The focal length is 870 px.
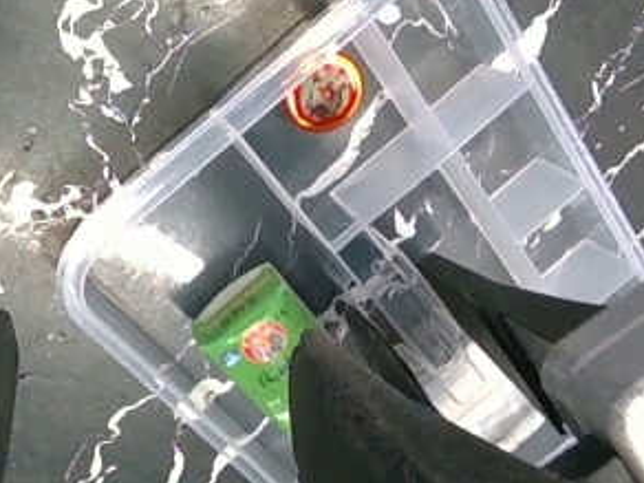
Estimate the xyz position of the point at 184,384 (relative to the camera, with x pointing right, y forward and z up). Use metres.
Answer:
(-0.048, 0.301, -0.050)

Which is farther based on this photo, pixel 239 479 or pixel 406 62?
pixel 239 479

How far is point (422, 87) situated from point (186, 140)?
8.9 cm

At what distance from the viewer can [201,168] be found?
0.27 meters

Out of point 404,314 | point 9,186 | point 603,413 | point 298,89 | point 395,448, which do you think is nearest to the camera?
point 395,448

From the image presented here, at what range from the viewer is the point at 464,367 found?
1.115ft

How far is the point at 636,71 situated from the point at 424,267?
0.10m

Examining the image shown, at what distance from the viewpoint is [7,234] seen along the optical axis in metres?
0.25

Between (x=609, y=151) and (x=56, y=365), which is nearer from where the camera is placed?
(x=56, y=365)

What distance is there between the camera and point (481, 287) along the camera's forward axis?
28.2 centimetres

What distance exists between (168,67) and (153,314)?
3.26 inches

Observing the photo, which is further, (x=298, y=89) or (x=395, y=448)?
(x=298, y=89)

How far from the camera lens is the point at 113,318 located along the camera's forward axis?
0.28m

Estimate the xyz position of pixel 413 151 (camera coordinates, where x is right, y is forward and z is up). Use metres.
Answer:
(0.030, 0.302, 0.031)

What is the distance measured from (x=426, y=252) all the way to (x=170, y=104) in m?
0.11

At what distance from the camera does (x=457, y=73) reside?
29.7 centimetres

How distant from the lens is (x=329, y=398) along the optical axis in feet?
0.37

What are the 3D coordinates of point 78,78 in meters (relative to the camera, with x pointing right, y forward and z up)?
(-0.071, 0.244, 0.048)

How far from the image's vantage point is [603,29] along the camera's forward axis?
315 mm

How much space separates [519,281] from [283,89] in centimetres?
13.5

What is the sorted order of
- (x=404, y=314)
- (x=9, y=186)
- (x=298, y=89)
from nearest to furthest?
(x=9, y=186)
(x=298, y=89)
(x=404, y=314)

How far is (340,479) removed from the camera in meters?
0.11

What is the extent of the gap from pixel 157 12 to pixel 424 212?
0.12 m
